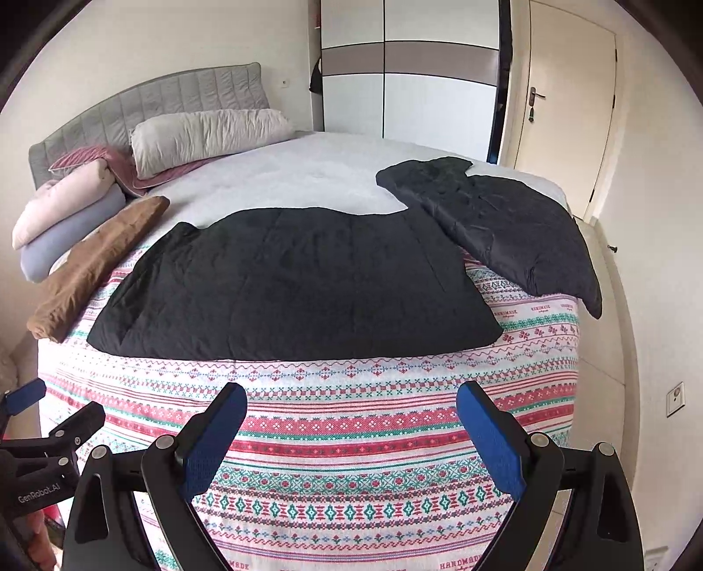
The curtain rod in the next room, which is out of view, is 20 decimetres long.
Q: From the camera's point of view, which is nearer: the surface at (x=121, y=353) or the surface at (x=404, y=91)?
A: surface at (x=121, y=353)
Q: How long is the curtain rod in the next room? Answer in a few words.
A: 20 decimetres
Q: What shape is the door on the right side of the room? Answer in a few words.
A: A tall rectangle
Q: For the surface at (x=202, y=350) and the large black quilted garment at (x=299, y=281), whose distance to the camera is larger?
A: large black quilted garment at (x=299, y=281)
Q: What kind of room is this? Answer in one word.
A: Bedroom
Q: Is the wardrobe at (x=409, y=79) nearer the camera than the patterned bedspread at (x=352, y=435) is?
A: nope
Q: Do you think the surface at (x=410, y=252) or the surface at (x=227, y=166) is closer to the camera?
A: surface at (x=410, y=252)
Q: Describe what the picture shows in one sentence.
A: Two black padded pieces of fabric lie on a large bed with a striped, patterned cover, with pillows and folded fabrics to the left and gripper jaws in the foreground.
